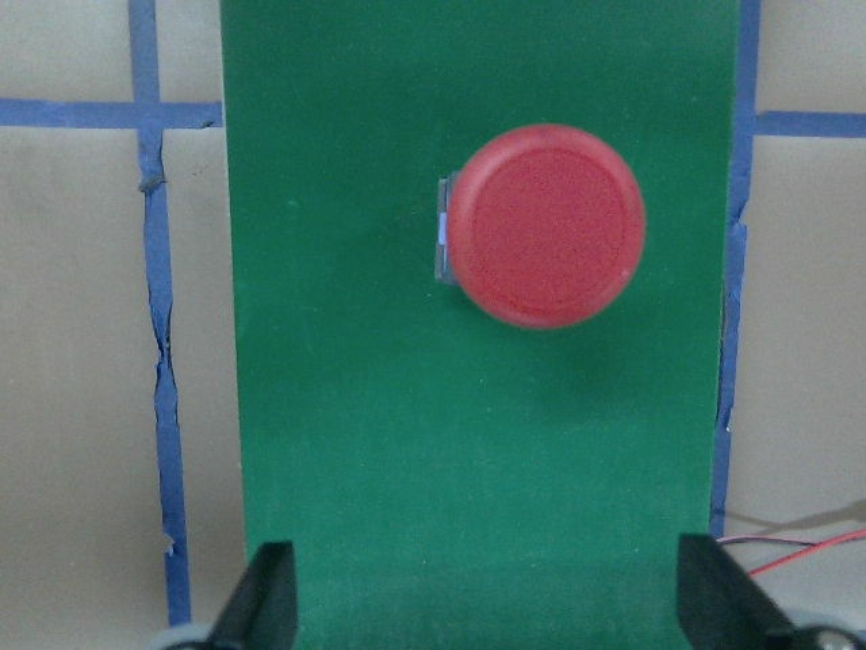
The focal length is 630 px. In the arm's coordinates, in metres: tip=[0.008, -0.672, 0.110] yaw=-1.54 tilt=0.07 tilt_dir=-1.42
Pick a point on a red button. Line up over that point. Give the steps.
Red button: pixel (545, 206)
Going straight down, the gripper lands at: (464, 495)
Offset right in the picture ≈ 0.017 m
Offset up in the picture ≈ 0.087 m
Picture right, in the arm's axes = (cos(yaw), sin(yaw)) = (cos(-1.54), sin(-1.54)) = (0.031, -1.000)
Picture up, in the arm's axes = (-sin(yaw), cos(yaw)) = (1.000, 0.031)
Move = offset right * picture right + offset up * picture up = 0.017 * (0.031, -1.000) + 0.087 * (1.000, 0.031) = (0.088, -0.014) m
Goal = tip + move = (0.008, -0.672) + (0.088, -0.014) = (0.096, -0.686) m
Length of the move = sqrt(0.088^2 + (-0.014)^2) = 0.089 m
Lined up to begin with (within 0.02 m)? 0.089 >= 0.02, so no
